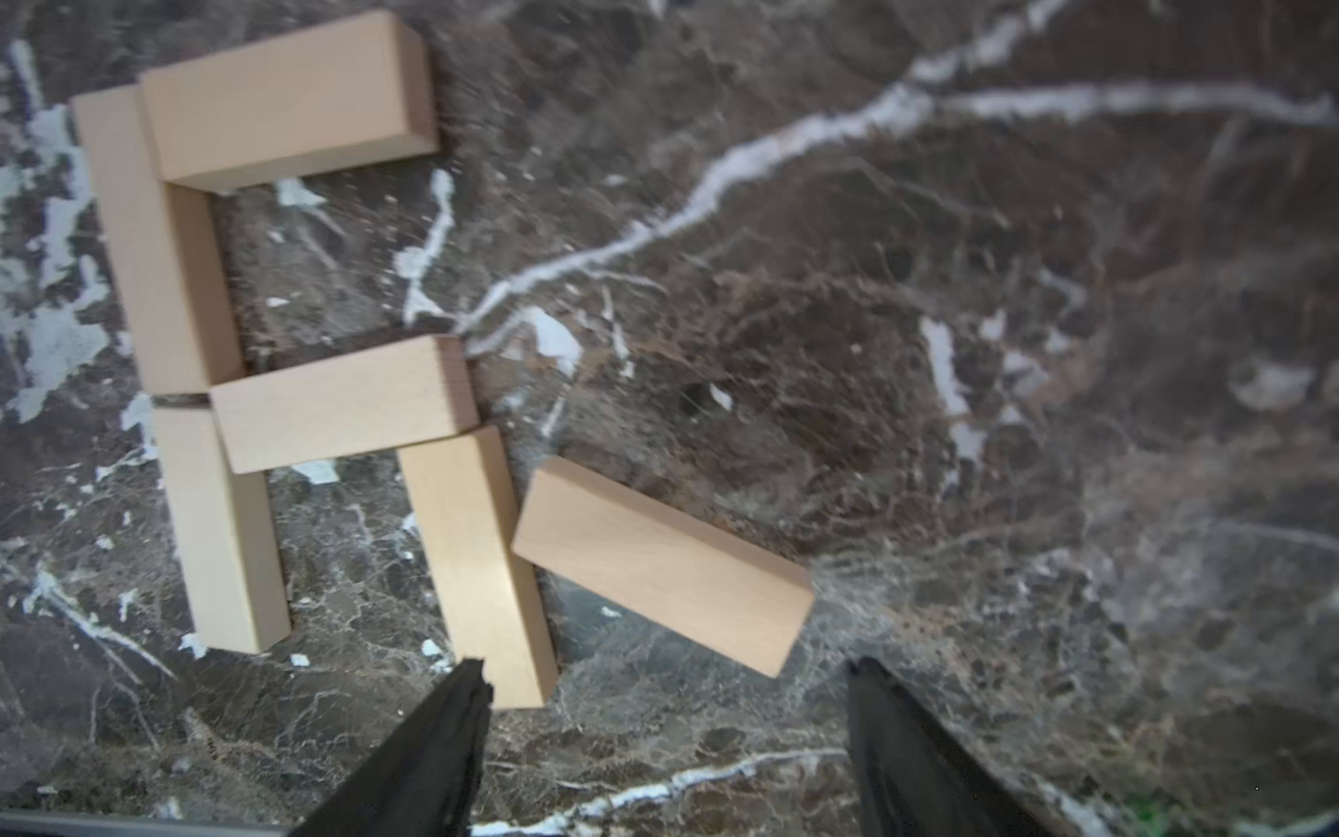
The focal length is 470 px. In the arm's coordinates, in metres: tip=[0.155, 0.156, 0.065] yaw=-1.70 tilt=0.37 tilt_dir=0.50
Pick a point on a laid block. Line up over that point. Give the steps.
Laid block: at (708, 585)
Going straight down, the gripper lands at: (702, 575)
Gap right in the picture ≈ 0.002 m
Gap up in the picture ≈ -0.003 m
Picture right, in the arm's axes = (cos(yaw), sin(yaw)) = (cos(-1.70), sin(-1.70)) = (-0.129, -0.992)
Picture up, in the arm's axes = (-sin(yaw), cos(yaw)) = (0.992, -0.129)
Move = gap right × picture right + gap up × picture up = 0.002 × (-0.129, -0.992) + (-0.003) × (0.992, -0.129) = (-0.003, -0.002) m
New position = tip + move = (0.155, 0.156) + (-0.003, -0.002) = (0.152, 0.154) m
Distance to move = √((-0.003)² + (-0.002)²) = 0.004 m
Lined up before moving (within 0.02 m)? 0.004 < 0.02, so yes
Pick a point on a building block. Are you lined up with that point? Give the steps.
Building block: at (457, 480)
Going straight down, the gripper lands at: (702, 575)
Gap right in the picture ≈ -0.078 m
Gap up in the picture ≈ 0.023 m
Picture right, in the arm's axes = (cos(yaw), sin(yaw)) = (cos(-1.70), sin(-1.70)) = (-0.129, -0.992)
Picture up, in the arm's axes = (-sin(yaw), cos(yaw)) = (0.992, -0.129)
Move = gap right × picture right + gap up × picture up = -0.078 × (-0.129, -0.992) + 0.023 × (0.992, -0.129) = (0.033, 0.074) m
New position = tip + move = (0.155, 0.156) + (0.033, 0.074) = (0.188, 0.230) m
Distance to move = √(0.033² + 0.074²) = 0.081 m
Lined up (within 0.02 m)? 0.081 ≥ 0.02, so no
